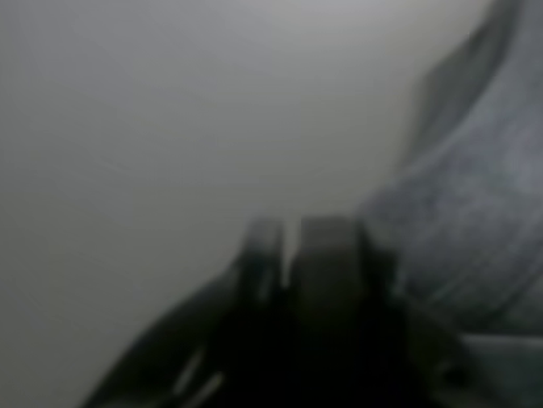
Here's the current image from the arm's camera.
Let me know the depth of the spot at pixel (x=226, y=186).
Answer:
179 millimeters
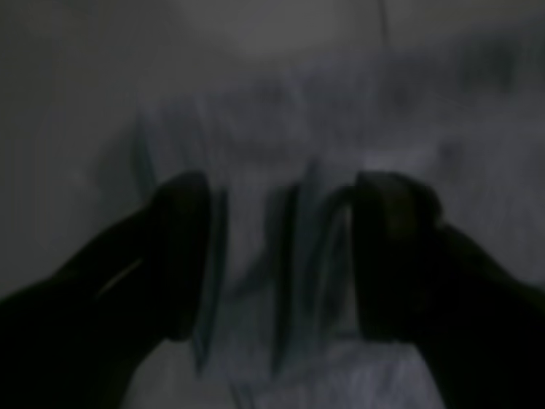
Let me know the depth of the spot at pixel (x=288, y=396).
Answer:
166 millimeters
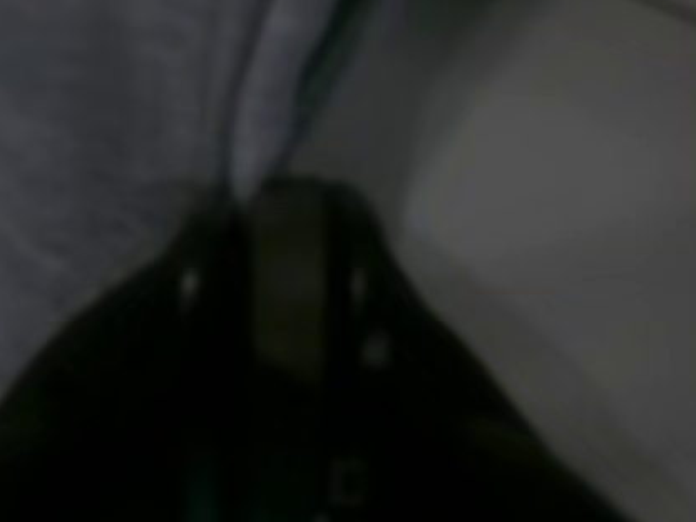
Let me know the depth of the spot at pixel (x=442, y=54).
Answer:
105 millimeters
